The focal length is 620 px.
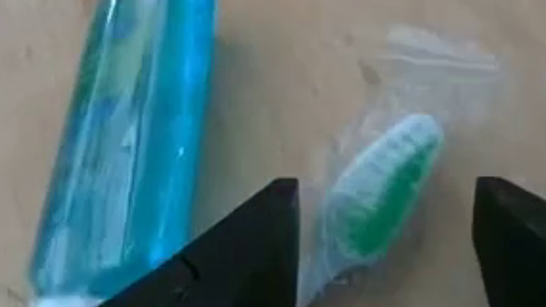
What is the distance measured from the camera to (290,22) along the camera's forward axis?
141mm

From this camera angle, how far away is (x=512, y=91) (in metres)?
0.113

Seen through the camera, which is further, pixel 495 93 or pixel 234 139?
pixel 234 139

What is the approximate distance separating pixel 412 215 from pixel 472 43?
1.46 inches

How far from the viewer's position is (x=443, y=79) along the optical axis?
120 millimetres

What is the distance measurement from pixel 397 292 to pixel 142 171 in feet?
0.169

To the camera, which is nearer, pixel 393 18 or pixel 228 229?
pixel 228 229

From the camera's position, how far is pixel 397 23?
12.9 cm

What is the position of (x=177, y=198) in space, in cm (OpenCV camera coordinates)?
(-1.8, 0.8, 12.1)

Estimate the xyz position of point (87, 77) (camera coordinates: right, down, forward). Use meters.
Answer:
(-0.038, -0.016, 0.132)

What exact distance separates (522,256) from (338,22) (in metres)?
0.069

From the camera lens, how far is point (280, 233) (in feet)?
0.280

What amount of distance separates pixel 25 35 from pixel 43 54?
1.1cm

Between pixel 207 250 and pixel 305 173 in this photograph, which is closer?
pixel 207 250

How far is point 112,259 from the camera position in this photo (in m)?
0.114

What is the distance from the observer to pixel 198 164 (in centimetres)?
13.7

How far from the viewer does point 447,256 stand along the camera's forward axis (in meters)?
0.108

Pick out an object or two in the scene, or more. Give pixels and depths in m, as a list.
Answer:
- loose teal tube (127,139): 0.122 m
- wrapped green-headed toothbrush (380,188): 0.109 m
